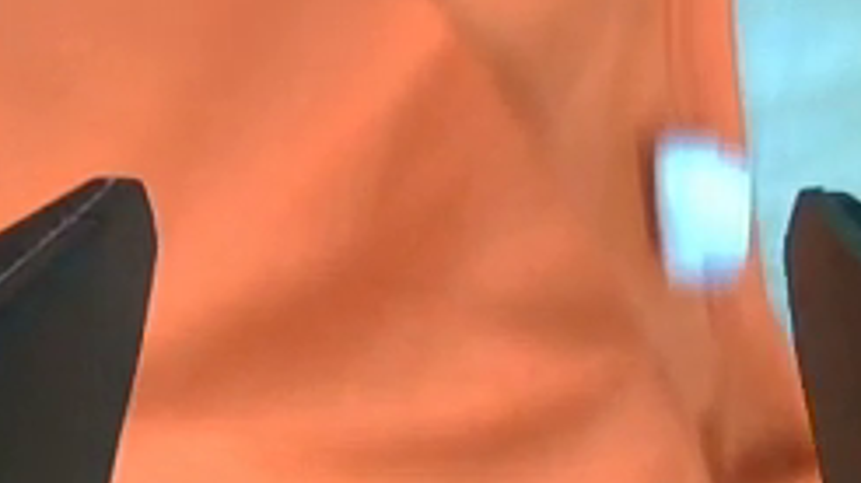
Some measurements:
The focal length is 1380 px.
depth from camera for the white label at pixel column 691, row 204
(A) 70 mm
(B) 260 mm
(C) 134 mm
(B) 260 mm
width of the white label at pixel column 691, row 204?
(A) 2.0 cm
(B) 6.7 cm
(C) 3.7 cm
(A) 2.0 cm
